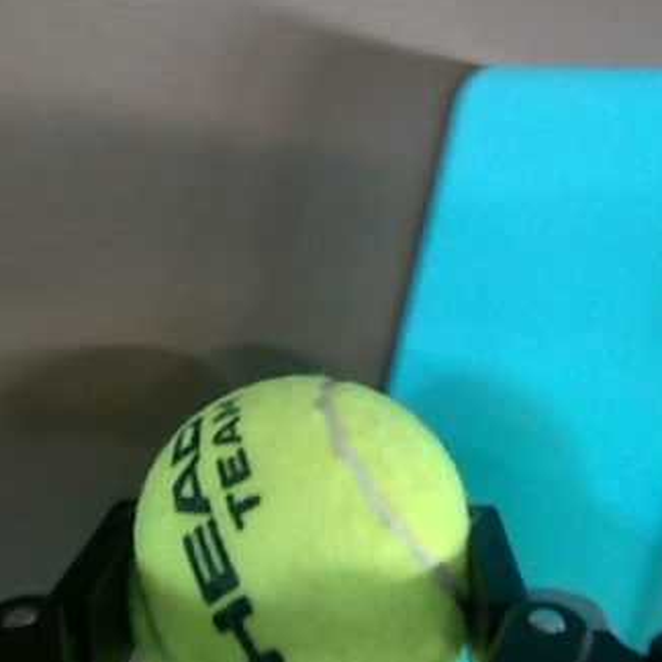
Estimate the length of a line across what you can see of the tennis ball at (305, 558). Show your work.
Actual span ≈ 5.4 cm
Endpoints: (135, 558), (464, 558)
Apparent span = 464 - 135 = 329 px
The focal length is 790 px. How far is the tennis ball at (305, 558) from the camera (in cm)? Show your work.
Depth = focal length · actual span / apparent span = 790 · 5.4 / 329 = 13.0 cm
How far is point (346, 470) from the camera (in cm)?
12.8
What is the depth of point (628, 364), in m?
0.170
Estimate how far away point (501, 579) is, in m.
0.126
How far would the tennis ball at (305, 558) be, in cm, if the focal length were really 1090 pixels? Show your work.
Depth = focal length · actual span / apparent span = 1090 · 5.4 / 329 = 17.9 cm
